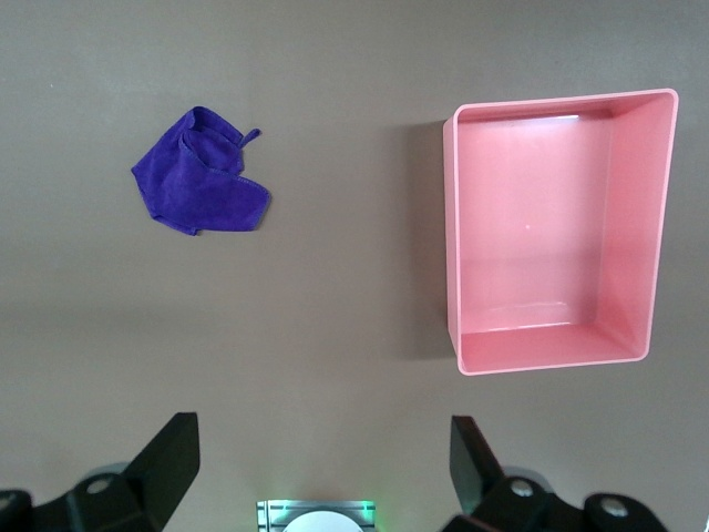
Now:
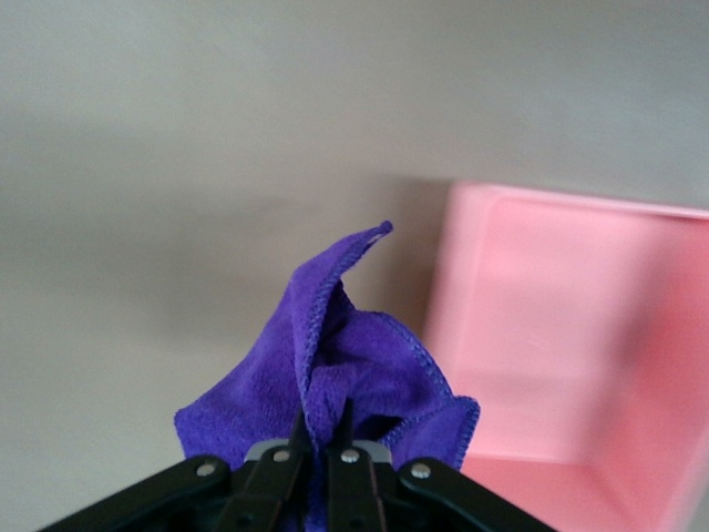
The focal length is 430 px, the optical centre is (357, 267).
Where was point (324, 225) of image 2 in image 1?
[358, 166]
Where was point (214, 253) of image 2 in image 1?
[285, 200]
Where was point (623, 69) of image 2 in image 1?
[541, 19]
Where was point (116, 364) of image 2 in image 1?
[224, 299]
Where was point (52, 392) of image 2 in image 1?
[180, 331]
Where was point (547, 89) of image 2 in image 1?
[493, 42]
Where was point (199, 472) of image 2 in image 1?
on the gripper
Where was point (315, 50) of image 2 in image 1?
[334, 47]
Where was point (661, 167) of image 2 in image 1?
[585, 81]
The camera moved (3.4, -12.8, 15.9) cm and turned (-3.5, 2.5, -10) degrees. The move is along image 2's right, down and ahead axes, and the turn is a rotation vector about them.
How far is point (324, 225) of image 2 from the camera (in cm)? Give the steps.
Same point in image 1: (358, 166)
Lens distortion: small
Corrected for the turn = (358, 166) rotated by (3.5, -2.5, 10) degrees = (359, 138)
Shift in y = 138 − 225 = -87 px
Pixels from centre = 138 − 267 = -129 px
Depth = (focal length × move down − pixels from centre × move ahead) ÷ shift = (430 × (-12.8) − (-129) × 15.9) ÷ (-87) = (-5504 − (-2051.1)) ÷ (-87) = -3452.9 ÷ (-87) = 39.7 cm
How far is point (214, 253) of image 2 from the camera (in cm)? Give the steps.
Same point in image 1: (285, 200)
Lens distortion: small
Corrected for the turn = (285, 200) rotated by (3.5, -2.5, 10) degrees = (280, 159)
Shift in y = 159 − 253 = -94 px
Pixels from centre = 159 − 267 = -108 px
Depth = (focal length × move down − pixels from centre × move ahead) ÷ shift = (430 × (-12.8) − (-108) × 15.9) ÷ (-94) = (-5504 − (-1717.2)) ÷ (-94) = -3786.8 ÷ (-94) = 40.3 cm
